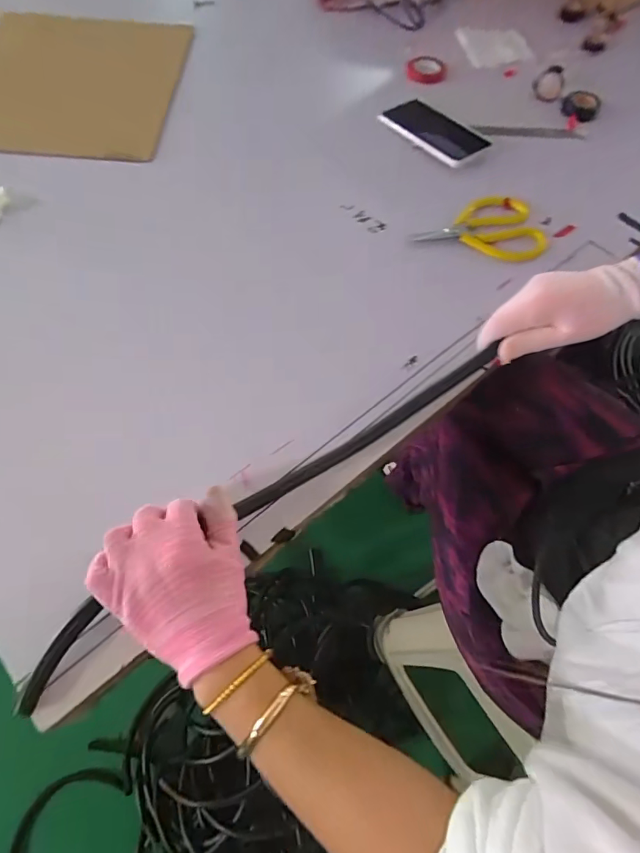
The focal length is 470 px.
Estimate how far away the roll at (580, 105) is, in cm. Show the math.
Edges: (560, 106), (601, 106)
True size ≈ 6.4 cm
Apparent size = 601 - 560 = 41 px
Distance from the camera = focal length · true size / apparent size = 470 · 6.4 / 41 = 73.4 cm
